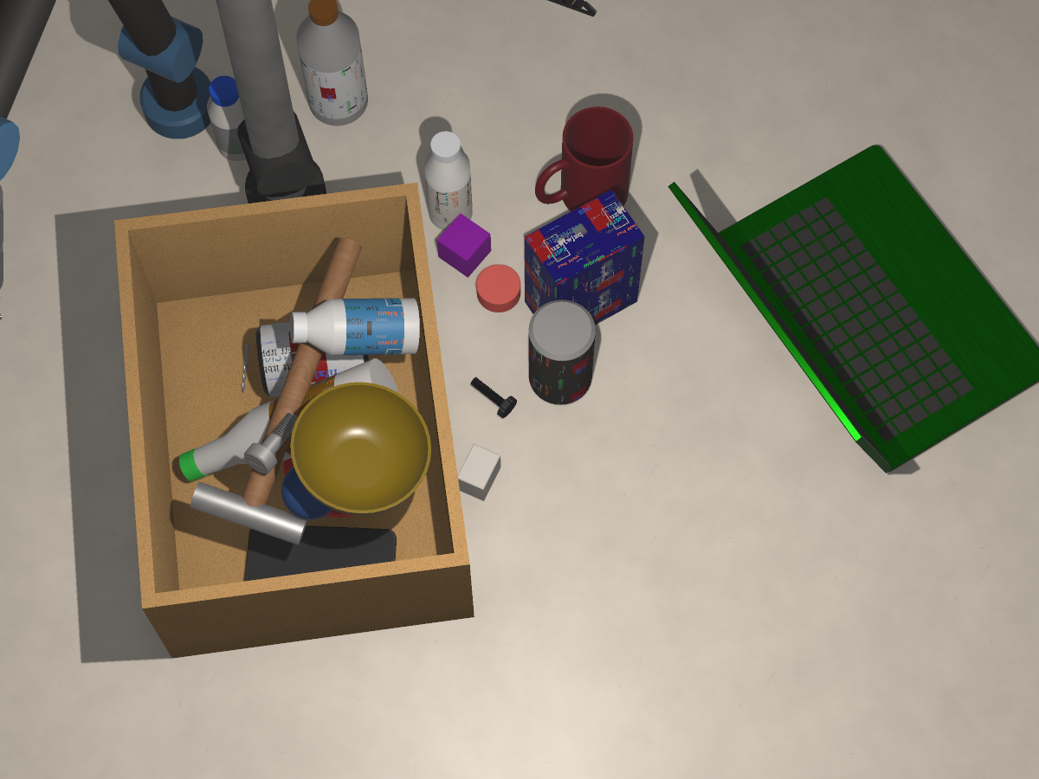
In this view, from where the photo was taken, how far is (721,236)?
2.176m

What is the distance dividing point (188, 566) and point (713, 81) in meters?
0.783

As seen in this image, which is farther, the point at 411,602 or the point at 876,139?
the point at 876,139

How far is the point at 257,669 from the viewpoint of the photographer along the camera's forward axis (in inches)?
79.02

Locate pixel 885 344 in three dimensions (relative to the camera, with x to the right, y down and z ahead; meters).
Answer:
(0.380, -0.046, 2.125)

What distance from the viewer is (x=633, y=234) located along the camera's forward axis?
2.019 meters

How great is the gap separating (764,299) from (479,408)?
0.316 metres

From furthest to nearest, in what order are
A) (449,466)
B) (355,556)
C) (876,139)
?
1. (876,139)
2. (355,556)
3. (449,466)

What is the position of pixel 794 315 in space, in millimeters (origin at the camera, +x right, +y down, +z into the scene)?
(288, -77, 2139)

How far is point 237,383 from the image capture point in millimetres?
2122

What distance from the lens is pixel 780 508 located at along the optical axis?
6.790 ft

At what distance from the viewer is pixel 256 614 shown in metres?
1.920

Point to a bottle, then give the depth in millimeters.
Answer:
(359,326), 1968 millimeters

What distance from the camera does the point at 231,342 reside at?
7.022ft

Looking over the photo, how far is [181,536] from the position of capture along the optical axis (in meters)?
2.058

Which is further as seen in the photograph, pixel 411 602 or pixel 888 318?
pixel 888 318

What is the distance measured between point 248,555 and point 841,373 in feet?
2.079

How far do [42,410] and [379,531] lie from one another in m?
0.378
